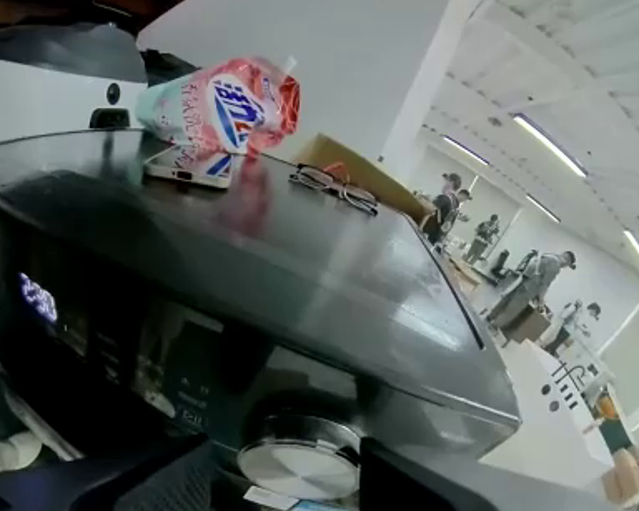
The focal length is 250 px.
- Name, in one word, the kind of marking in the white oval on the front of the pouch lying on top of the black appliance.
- Lettering
- In this picture, how far from the camera is point (312, 207)? Use a full sentence.
- The camera sees point (312, 207) at a depth of 11.0 inches.
- Tell me how far into the scene the round silver dial seen at (302, 456) sits, measured from the camera. Use a full sentence.
- Relative to the camera, the round silver dial seen at (302, 456) sits at a depth of 3.4 inches.
- closest to cam between the pink pouch seen at (223, 104) and the phone seen at (192, 168)? Use a full sentence.
- Looking at the pink pouch seen at (223, 104) and the phone seen at (192, 168), the camera sits closer to the phone.
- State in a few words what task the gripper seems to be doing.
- Operating the appliance's control dial
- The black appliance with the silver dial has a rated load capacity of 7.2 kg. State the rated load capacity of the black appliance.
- The black appliance's rated load capacity is 7.2 kg.
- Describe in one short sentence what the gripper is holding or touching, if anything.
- The gripper's jaws are on either side of the round silver dial, though it isn't clear whether they are touching it.
